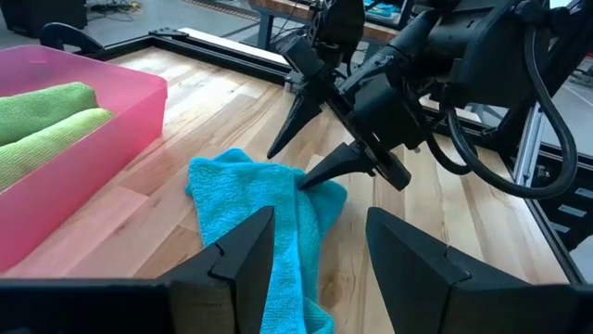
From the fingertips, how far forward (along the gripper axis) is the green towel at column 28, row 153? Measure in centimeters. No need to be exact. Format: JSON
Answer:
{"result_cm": 14}
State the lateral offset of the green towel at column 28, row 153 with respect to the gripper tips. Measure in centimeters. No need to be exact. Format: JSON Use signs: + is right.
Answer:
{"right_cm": -24}
